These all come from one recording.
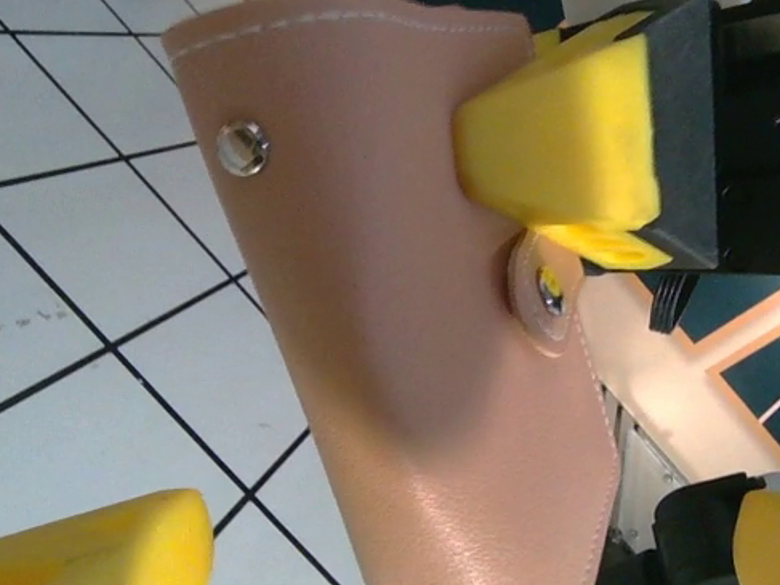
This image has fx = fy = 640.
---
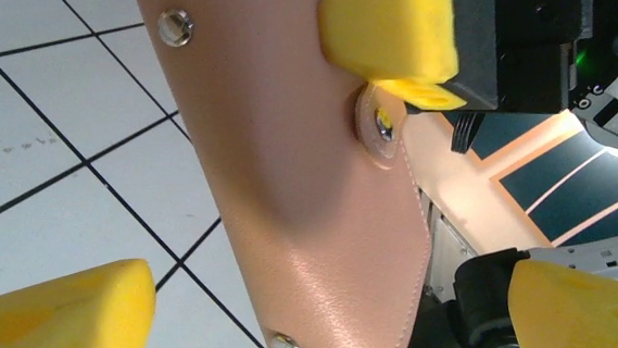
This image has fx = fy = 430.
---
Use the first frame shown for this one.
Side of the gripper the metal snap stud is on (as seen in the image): left
